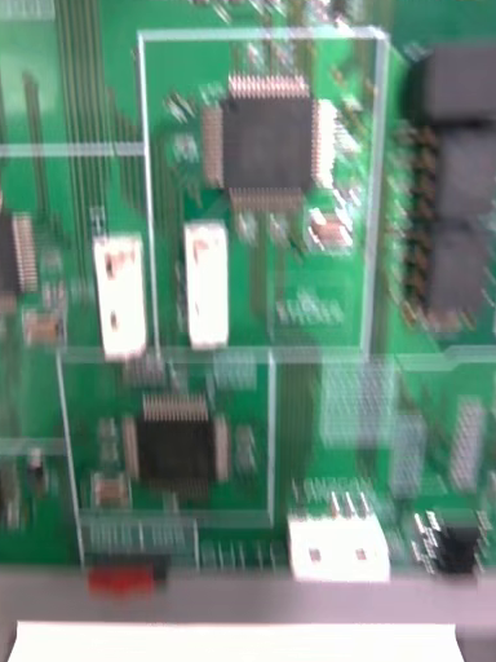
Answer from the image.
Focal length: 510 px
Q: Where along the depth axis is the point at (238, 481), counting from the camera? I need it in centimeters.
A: 6.7 centimeters
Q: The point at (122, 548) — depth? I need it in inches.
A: 2.7 inches
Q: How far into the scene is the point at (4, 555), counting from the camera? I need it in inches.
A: 2.8 inches
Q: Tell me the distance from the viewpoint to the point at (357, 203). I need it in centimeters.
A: 5.6 centimeters
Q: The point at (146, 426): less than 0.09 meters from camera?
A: yes
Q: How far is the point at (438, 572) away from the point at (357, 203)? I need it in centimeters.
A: 5.2 centimeters
